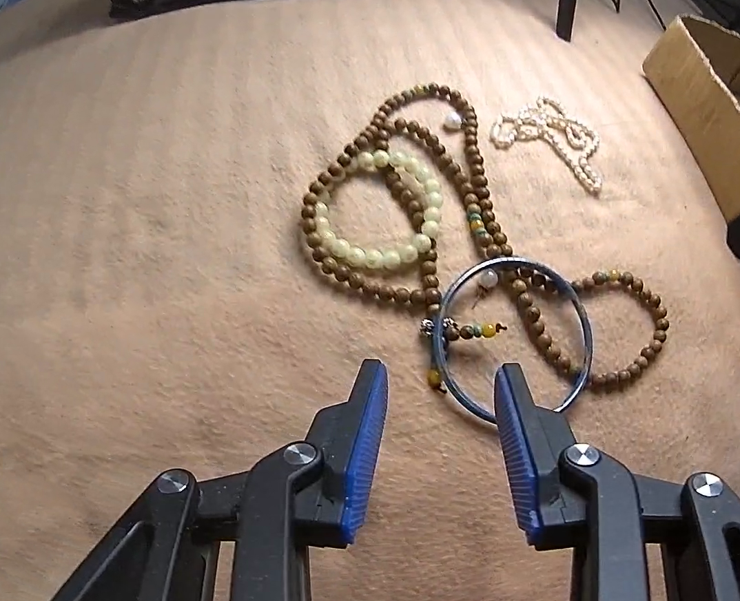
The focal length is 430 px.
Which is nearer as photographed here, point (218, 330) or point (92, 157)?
point (218, 330)

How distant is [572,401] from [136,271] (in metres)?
0.196

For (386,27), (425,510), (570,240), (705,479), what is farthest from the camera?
(386,27)

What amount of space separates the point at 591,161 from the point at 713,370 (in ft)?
0.454

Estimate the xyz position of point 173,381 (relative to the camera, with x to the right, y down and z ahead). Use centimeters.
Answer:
(-7.9, 3.3, 15.6)

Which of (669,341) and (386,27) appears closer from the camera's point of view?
(669,341)

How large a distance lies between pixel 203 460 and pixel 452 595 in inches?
4.18

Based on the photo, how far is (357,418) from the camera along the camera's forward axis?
0.097 meters

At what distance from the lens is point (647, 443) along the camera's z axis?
15.4cm

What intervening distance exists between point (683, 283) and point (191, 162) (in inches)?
10.49

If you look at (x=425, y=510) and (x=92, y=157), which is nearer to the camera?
(x=425, y=510)

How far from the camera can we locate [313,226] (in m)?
0.175

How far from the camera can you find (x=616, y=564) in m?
0.047

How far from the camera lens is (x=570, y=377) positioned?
164 mm

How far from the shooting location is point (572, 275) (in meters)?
0.182

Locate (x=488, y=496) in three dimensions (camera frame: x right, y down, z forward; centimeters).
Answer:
(4.2, 7.6, 14.6)

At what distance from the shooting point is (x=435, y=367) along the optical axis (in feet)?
0.537

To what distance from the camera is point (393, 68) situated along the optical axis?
226mm

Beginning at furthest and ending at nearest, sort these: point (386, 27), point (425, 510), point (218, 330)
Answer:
point (386, 27)
point (218, 330)
point (425, 510)

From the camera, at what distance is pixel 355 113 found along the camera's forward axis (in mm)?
210

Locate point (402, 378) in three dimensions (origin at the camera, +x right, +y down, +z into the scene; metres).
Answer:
(0.012, 0.030, 0.162)

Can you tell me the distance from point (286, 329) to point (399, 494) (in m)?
0.077

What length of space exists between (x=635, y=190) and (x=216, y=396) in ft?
0.788
